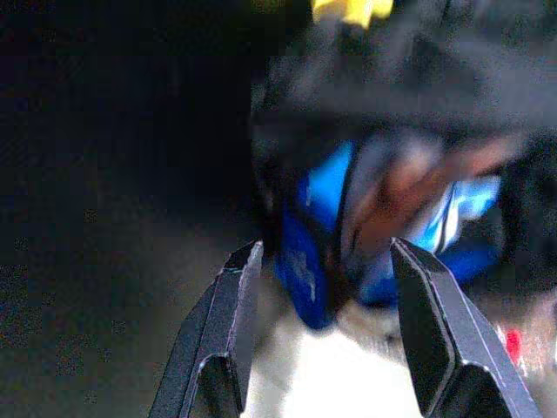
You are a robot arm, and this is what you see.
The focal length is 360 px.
Question: Work out how far pixel [323, 299] is from the camera's viewpoint. Measure in mm. Answer in JSON.
Answer: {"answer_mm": 257}

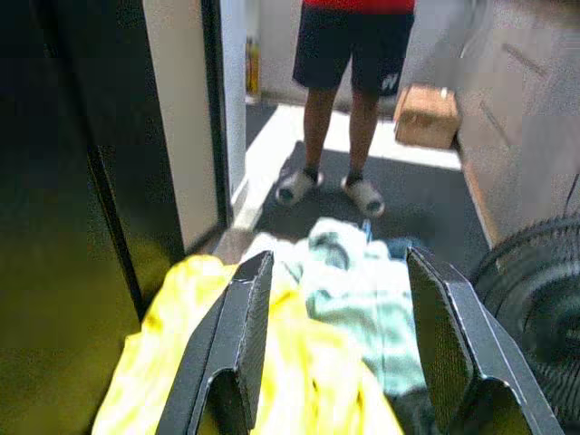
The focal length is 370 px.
Question: Work out how far pixel [555, 256] is from the camera's viewpoint. Measure in mm. Answer in JSON.
Answer: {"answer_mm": 511}

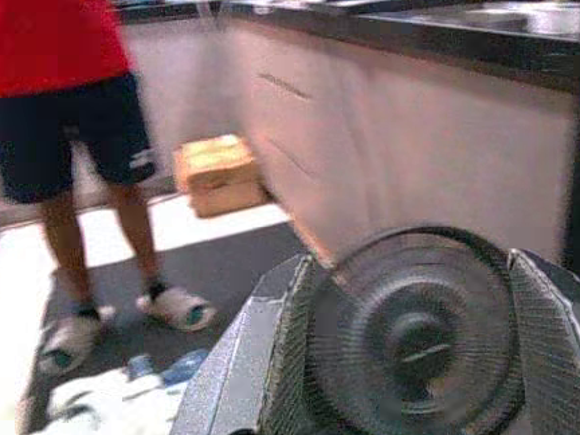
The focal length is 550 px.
Question: Work out how far pixel [560, 367] is from the camera's viewpoint. Measure in mm. Answer in JSON.
Answer: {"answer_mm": 77}

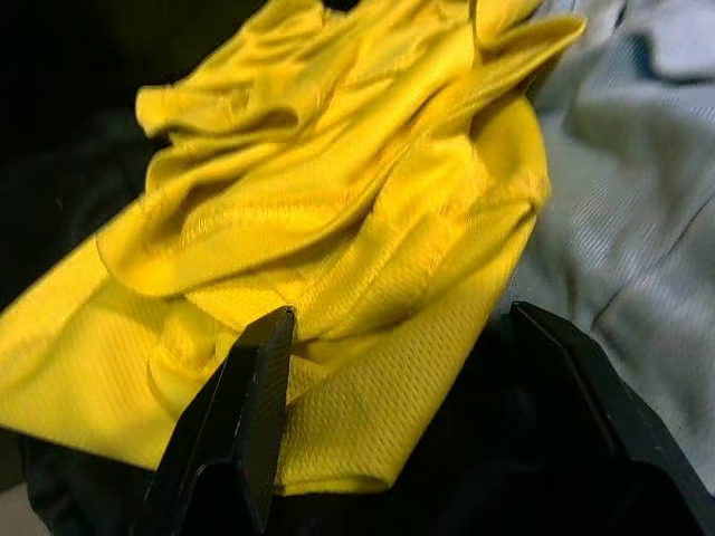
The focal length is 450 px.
Question: Work out how far pixel [457, 34] is from the camera's viewpoint. Measure in mm. Answer in JSON.
Answer: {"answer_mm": 154}

